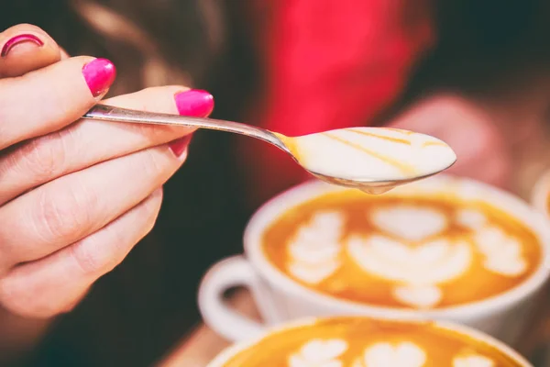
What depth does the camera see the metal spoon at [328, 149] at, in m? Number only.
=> 0.247
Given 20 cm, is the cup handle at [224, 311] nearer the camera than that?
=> nope
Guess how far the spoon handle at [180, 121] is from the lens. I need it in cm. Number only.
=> 23.3
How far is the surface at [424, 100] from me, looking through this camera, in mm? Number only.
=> 437
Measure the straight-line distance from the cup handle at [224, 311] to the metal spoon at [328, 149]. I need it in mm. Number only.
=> 81
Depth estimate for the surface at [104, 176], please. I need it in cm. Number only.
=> 24.6
